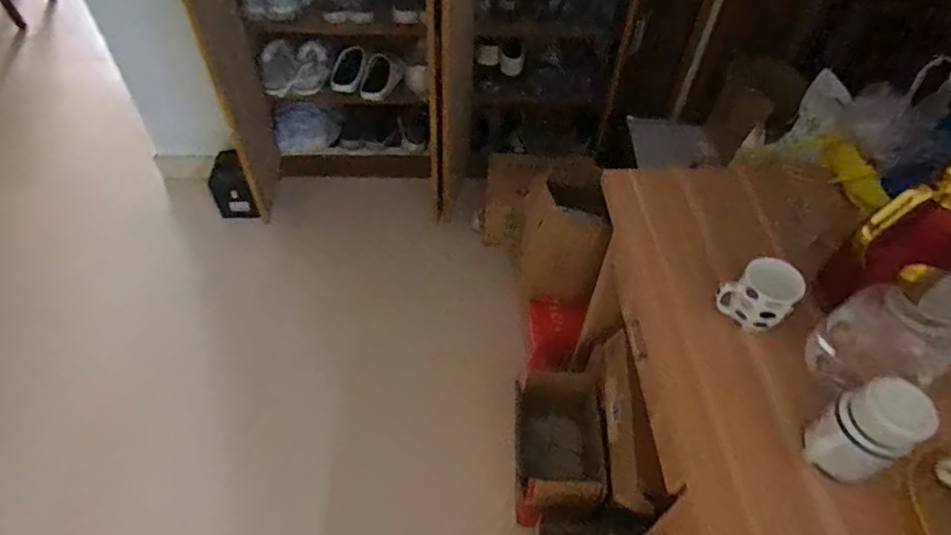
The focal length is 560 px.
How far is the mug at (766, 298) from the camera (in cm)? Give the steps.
Opposite edges: (731, 319), (791, 264)
True size ≈ 11.9 cm
Size in the image = sqrt((791 - 731)^2 + (319 - 264)^2) = 81 px
Depth = focal length * true size / size in the image = 560 * 11.9 / 81 = 82.3 cm
